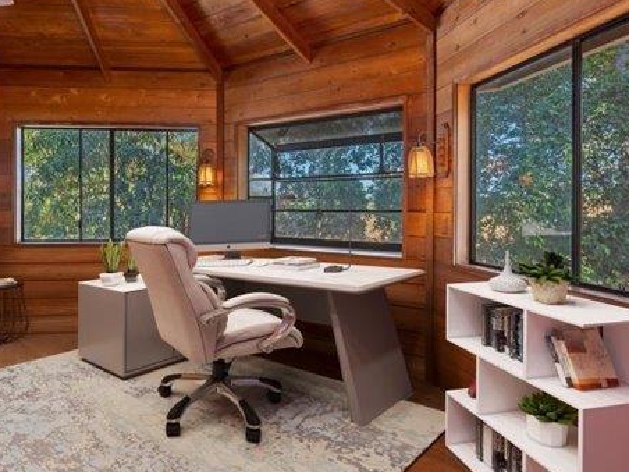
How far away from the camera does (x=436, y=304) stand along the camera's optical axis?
3.23m

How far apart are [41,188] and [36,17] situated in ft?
5.17

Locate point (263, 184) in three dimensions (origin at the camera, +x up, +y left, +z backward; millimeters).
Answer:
(491, 483, -4343)

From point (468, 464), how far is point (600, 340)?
0.83 metres

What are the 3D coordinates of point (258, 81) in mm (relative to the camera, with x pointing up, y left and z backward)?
(1437, 525, -4207)

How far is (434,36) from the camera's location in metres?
3.15

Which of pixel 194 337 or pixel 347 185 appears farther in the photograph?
pixel 347 185

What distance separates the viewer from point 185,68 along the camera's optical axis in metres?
4.38

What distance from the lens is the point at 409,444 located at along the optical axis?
246 cm

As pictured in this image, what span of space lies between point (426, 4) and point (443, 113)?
0.75 metres

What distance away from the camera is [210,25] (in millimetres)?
3989

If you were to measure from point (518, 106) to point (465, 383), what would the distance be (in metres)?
1.69

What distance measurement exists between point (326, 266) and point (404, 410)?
1.00 metres

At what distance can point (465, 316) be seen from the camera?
239cm

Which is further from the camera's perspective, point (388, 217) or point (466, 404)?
point (388, 217)

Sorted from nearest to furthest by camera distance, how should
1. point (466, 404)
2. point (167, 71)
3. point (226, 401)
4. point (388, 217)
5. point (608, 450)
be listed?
point (608, 450)
point (466, 404)
point (226, 401)
point (388, 217)
point (167, 71)

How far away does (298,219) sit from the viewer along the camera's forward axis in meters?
4.17

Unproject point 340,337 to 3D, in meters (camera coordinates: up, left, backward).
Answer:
(-0.58, -0.14, -2.71)

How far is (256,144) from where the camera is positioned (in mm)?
4366

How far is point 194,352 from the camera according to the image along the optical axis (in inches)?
93.7

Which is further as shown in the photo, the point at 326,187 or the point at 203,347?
the point at 326,187

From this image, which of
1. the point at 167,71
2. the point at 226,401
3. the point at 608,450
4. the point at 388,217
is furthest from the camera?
the point at 167,71

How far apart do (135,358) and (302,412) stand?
128cm
